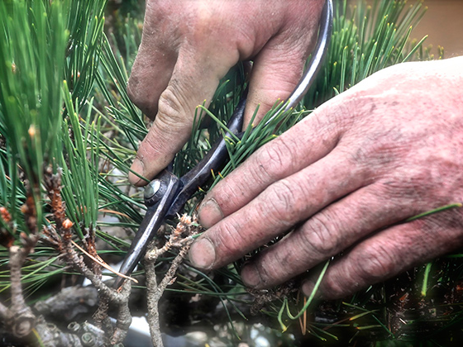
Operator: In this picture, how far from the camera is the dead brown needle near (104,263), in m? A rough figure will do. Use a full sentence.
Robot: The distance from the camera to the dead brown needle near (104,263) is 0.25 m.
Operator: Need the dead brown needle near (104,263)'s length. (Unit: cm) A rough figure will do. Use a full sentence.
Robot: In the real world, the longest dimension of the dead brown needle near (104,263) is about 4 cm.
